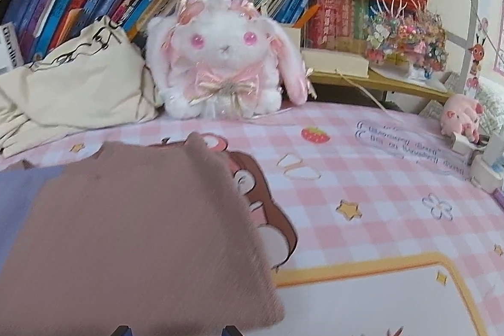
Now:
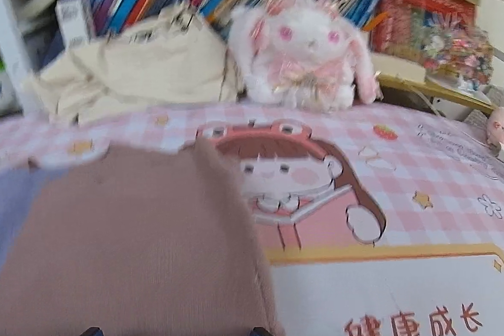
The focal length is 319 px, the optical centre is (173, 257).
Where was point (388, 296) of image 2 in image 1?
[287, 329]
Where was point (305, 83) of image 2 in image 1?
[223, 91]
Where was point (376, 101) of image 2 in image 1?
[309, 101]
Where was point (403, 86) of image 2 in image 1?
[343, 81]
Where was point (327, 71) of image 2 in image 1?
[247, 76]
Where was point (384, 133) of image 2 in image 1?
[314, 136]
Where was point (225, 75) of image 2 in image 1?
[142, 91]
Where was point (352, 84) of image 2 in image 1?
[278, 86]
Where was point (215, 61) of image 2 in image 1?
[132, 78]
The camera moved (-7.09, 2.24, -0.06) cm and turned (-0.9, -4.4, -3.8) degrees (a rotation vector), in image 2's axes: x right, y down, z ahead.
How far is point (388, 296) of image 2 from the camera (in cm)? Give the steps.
Match in image 1: (287, 329)
Lens distortion: too large to triangulate
Depth ≈ 19.8 cm
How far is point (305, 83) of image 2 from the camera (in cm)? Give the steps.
Match in image 1: (223, 91)
Lens distortion: too large to triangulate
Depth ≈ 35.2 cm
